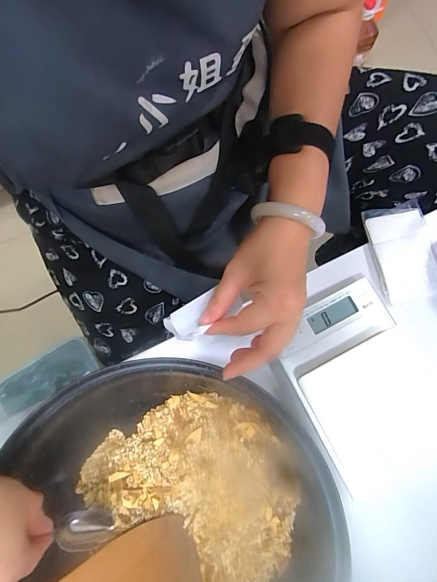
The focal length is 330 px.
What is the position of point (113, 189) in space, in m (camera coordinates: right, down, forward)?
(-0.108, -0.105, 0.346)

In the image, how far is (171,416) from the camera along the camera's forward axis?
0.38 metres

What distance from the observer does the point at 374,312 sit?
41.1 centimetres

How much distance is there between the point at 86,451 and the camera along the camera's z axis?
38.2cm

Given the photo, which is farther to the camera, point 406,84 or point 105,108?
point 406,84

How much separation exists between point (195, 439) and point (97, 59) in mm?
350

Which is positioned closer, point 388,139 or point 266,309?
point 266,309

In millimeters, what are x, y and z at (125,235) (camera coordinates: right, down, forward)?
(-110, -66, 395)

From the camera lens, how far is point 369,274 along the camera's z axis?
432 millimetres

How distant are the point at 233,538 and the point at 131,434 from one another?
15.1 cm

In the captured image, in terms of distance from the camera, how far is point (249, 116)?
367 millimetres

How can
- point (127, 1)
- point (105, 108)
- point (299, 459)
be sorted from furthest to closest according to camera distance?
point (299, 459)
point (105, 108)
point (127, 1)

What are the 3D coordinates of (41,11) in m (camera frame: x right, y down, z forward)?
(-0.086, -0.136, 0.161)

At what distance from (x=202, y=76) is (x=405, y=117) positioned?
29.0cm

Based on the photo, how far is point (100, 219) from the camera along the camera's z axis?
15.01 inches

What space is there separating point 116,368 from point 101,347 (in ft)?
0.61

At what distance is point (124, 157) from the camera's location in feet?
0.86

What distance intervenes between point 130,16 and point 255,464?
375mm

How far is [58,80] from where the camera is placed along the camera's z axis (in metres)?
0.19

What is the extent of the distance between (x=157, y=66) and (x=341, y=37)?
183 mm

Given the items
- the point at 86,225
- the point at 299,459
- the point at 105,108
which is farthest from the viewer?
the point at 86,225

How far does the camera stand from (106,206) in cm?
35.8
